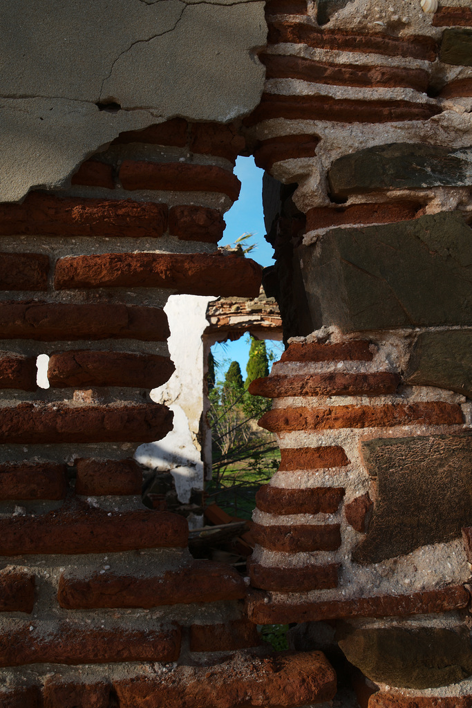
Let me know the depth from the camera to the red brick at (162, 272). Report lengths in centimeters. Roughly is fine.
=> 88cm
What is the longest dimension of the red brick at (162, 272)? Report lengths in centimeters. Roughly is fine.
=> 28cm
